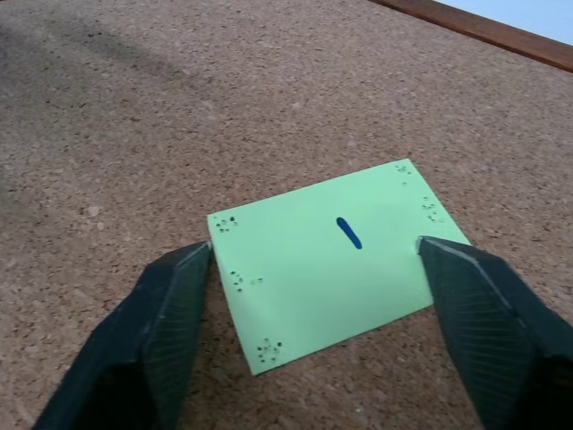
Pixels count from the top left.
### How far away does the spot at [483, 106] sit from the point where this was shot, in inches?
Approximately 5.7 inches.

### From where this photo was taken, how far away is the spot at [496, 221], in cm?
Approximately 11.3 centimeters.

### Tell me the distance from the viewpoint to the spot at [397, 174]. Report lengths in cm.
Approximately 12.4 centimeters.

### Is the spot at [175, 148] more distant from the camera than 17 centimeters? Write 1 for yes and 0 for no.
0

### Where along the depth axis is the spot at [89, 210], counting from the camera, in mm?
Approximately 115 millimeters.

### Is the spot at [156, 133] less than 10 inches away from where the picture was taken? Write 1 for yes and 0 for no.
1

